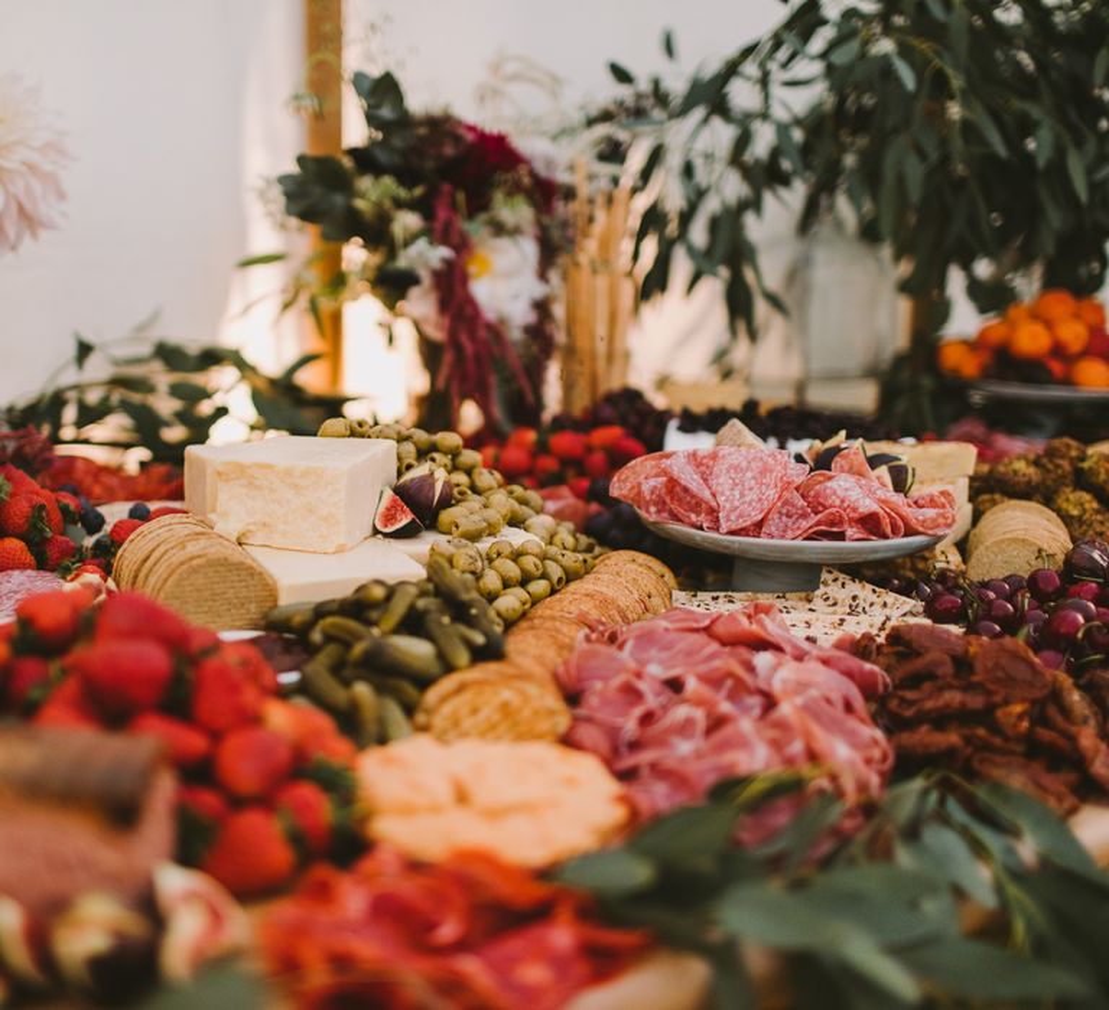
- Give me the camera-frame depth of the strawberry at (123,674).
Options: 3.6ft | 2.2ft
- 2.2ft
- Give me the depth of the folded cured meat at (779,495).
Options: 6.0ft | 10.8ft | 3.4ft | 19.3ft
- 3.4ft
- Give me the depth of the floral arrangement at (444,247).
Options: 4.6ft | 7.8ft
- 4.6ft
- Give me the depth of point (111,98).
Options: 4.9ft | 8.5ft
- 4.9ft
